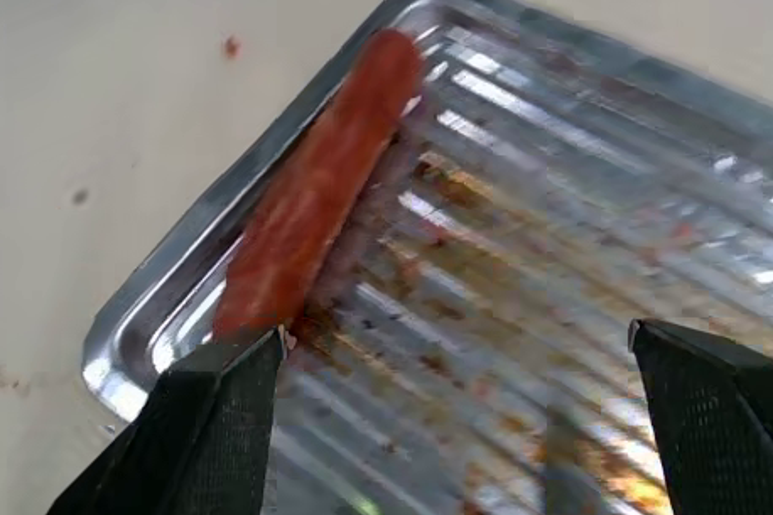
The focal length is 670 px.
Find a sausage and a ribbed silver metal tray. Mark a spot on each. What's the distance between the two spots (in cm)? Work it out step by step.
Sausage: pixel (297, 218), depth ≈ 14.2 cm
Ribbed silver metal tray: pixel (466, 485), depth ≈ 12.7 cm
Gap across the image ≈ 6.3 cm
Depth gap = 14.2 - 12.7 = 1.5 cm
Straight-line distance = √(gap across the image² + depth gap²) = √(6.3² + 1.5²) = 6.5 cm
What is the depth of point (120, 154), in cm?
17.1
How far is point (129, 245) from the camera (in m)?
0.159
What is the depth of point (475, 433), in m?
0.132
